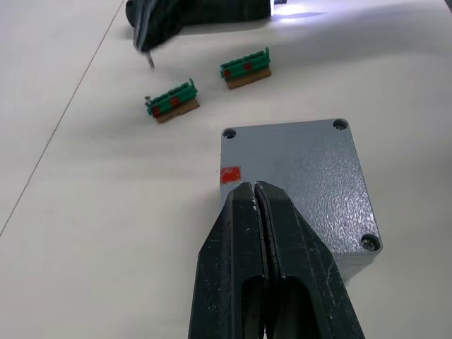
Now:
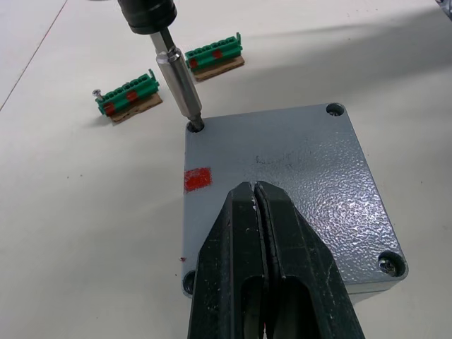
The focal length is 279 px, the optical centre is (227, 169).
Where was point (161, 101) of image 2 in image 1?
[198, 105]
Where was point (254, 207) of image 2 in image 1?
on the gripper
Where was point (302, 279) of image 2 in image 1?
on the gripper
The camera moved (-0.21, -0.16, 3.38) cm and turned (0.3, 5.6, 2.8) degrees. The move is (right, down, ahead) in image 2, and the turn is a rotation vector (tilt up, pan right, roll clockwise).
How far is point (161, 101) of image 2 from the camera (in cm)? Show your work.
In image 1: (198, 105)
Lens distortion: small
Corrected for the turn = (198, 105) rotated by (-0.3, -5.6, -2.8) degrees = (167, 108)
Disparity in y = 108 - 101 = 7 px, too small to triangulate
Depth ≈ 20.5 cm
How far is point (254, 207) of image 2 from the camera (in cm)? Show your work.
In image 1: it moves with the camera, so can't triangulate
Depth ≈ 7.2 cm
